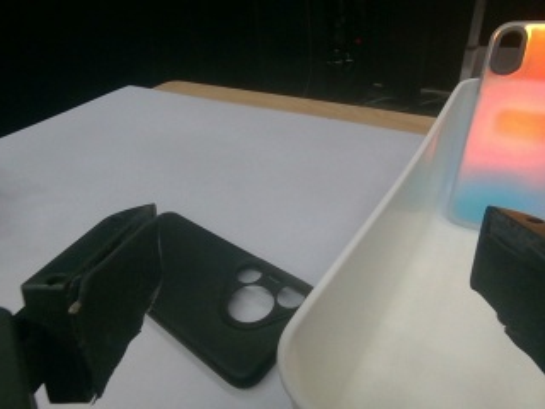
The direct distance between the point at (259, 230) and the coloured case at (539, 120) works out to 216 millimetres.
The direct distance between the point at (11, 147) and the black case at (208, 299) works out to 420 millimetres.
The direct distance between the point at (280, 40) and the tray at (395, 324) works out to 1458 millimetres.
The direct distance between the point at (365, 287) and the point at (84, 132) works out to 477 millimetres.
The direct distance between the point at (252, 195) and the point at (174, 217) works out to 75 millimetres.
